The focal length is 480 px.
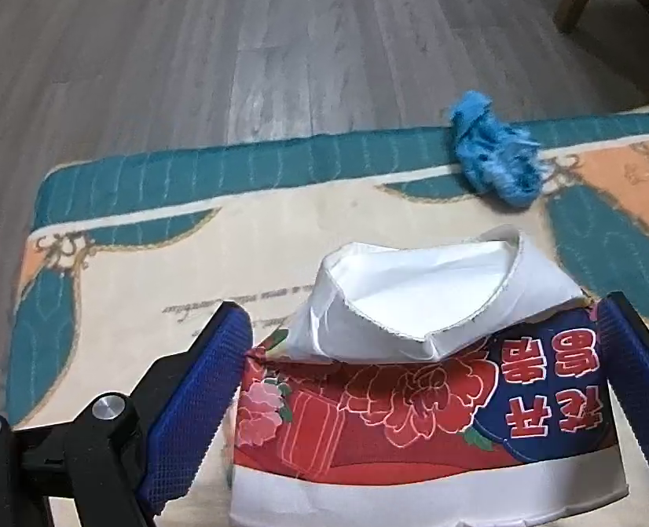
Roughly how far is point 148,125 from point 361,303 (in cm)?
63.9

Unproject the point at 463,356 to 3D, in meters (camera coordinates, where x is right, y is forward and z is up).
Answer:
(0.031, 0.107, -0.022)

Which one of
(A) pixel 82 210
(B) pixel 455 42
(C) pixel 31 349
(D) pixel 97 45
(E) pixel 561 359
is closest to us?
(E) pixel 561 359

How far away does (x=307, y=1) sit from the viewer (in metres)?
0.766

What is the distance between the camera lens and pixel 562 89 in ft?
2.062

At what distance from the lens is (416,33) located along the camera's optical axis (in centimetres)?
70.4

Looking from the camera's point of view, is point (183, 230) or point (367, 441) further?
point (183, 230)

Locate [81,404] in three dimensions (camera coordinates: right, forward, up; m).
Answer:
(-0.141, 0.243, -0.084)

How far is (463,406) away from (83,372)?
23.0cm

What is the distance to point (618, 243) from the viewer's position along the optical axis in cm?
26.0

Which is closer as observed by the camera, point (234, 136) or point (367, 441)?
point (367, 441)

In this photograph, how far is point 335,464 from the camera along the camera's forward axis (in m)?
0.105

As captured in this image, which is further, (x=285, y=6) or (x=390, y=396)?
(x=285, y=6)

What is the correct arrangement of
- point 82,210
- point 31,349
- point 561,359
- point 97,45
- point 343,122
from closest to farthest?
point 561,359 < point 31,349 < point 82,210 < point 343,122 < point 97,45

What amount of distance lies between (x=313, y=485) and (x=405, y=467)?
0.021 m

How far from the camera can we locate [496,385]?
102 millimetres

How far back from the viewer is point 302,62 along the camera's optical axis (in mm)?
687

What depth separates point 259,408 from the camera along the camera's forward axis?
114mm

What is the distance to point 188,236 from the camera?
0.286m

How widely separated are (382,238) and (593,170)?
0.153m

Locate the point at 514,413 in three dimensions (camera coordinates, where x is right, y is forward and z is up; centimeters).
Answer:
(4.0, 9.8, -3.5)

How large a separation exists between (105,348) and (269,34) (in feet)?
2.055

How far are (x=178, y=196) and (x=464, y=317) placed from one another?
238 millimetres
